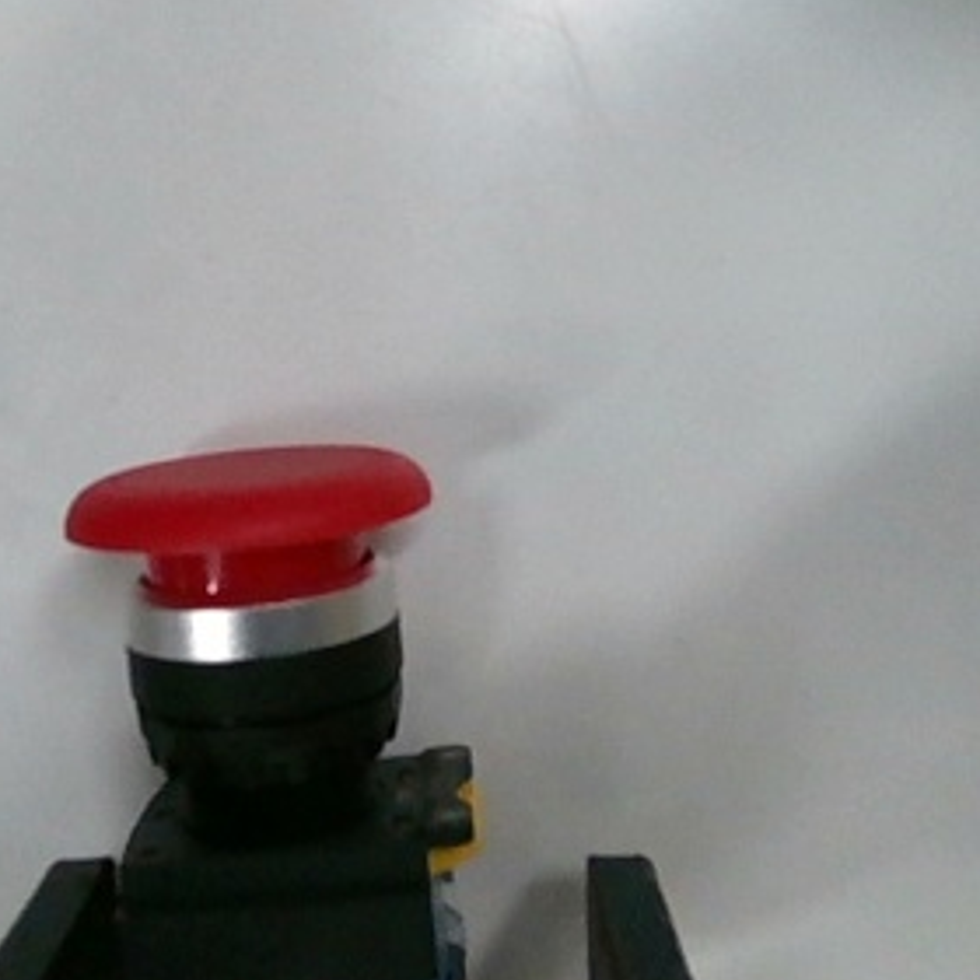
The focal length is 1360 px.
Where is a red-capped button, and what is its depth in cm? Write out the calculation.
Position in the image: (239, 526)
Edges: (75, 540), (414, 514)
Span in pixels = sqrt((414 - 75)^2 + (540 - 514)^2) = 340 px
Physical span ≈ 3.4 cm
Depth = focal length * physical span / span in pixels = 1360 * 3.4 / 340 = 13.6 cm
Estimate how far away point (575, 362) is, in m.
0.166
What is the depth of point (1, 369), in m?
0.166
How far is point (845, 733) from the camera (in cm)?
16.9
